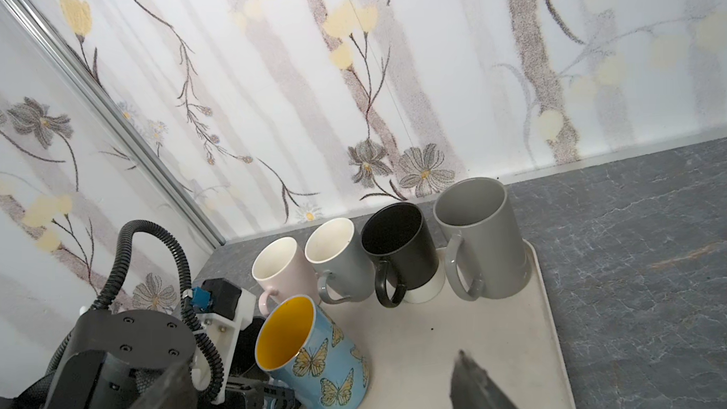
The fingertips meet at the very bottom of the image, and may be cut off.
what's the side-to-side gap from the fingers to the beige tray @ <431, 396> -> Close to 12 cm to the right.
How long is a straight line from the fingertips to the mug @ <321, 356>? -> Approximately 30 cm.
What's the approach-axis offset to the beige tray @ <431, 396> from the fingertips? -> About 18 cm.
